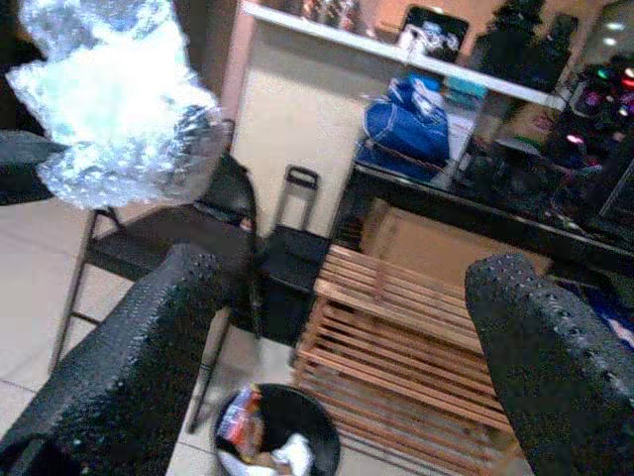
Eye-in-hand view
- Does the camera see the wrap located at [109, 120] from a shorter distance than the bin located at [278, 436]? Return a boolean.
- true
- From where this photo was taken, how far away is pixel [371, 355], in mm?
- Estimated at 1011 millimeters.
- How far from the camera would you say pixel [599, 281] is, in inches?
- Somewhere near 44.1 inches.
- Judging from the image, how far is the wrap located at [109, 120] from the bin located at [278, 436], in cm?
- Just about 83.4 centimeters.
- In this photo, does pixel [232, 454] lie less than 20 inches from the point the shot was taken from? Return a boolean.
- false
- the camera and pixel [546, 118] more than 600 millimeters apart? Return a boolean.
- true
